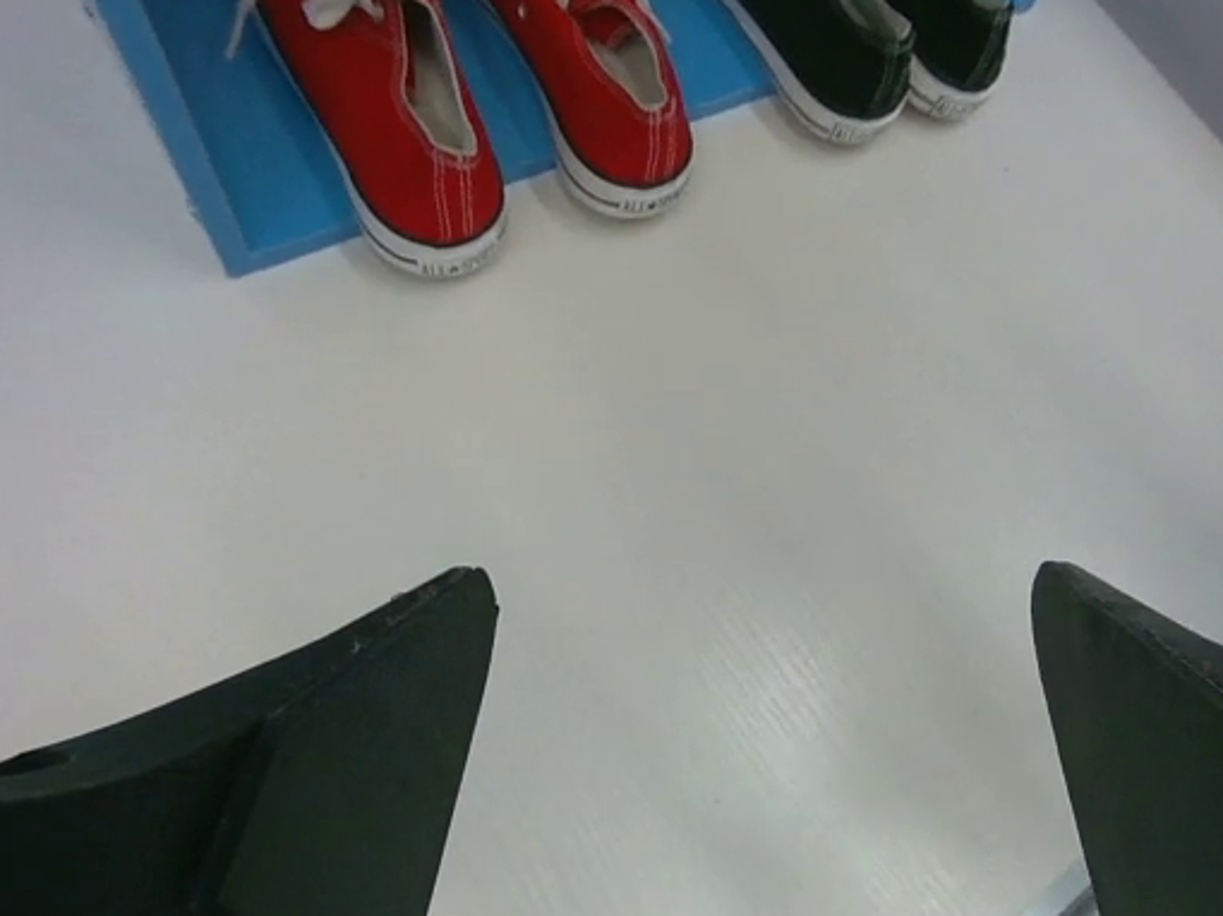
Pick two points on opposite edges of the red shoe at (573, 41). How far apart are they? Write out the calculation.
Physical span ≈ 6.2 cm
Edge pixels: (529, 63), (648, 5)
Apparent span = √((648 − 529)² + (63 − 5)²) = 132 px
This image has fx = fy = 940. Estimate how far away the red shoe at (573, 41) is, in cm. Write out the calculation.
Depth = focal length × physical span / apparent span = 940 × 6.2 / 132 = 44.2 cm
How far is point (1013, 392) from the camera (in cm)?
49.5
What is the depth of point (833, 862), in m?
0.386
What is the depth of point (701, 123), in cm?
51.0
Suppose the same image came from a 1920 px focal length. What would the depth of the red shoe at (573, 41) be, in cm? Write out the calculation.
Depth = focal length × physical span / apparent span = 1920 × 6.2 / 132 = 90.2 cm
